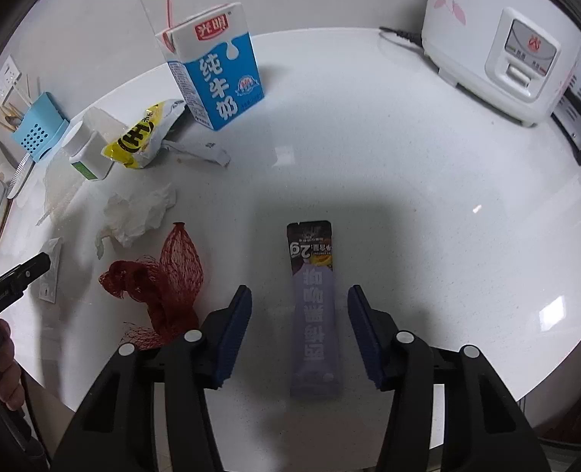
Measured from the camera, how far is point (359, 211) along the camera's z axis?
0.147m

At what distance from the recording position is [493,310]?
108mm

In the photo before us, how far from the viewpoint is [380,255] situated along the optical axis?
0.134 metres

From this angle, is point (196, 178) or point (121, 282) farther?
point (196, 178)

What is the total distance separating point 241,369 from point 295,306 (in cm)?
4.9

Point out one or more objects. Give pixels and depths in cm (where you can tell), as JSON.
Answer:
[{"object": "crumpled tissue", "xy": [138, 212], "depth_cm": 15.4}, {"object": "milk carton", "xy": [216, 65], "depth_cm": 14.6}, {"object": "red net", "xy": [163, 283]}, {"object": "purple sachet", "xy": [313, 309], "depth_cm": 12.4}, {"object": "rice cooker", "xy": [502, 54]}]

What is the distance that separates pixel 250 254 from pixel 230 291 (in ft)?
0.086

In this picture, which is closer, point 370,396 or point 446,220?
point 370,396

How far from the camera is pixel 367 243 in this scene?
13.8 centimetres

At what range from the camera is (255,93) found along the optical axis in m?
0.196

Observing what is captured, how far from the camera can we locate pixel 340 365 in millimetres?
113

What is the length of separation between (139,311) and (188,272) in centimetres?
6.1

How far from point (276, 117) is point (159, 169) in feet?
0.384

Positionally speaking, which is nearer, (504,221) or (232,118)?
(504,221)

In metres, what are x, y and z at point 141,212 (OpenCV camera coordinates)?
(-0.115, -0.017, 0.154)

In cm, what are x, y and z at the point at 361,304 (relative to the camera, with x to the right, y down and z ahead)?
(3.1, 3.0, 9.7)

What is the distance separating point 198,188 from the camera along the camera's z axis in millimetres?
170

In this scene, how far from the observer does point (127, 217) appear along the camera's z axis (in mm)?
152
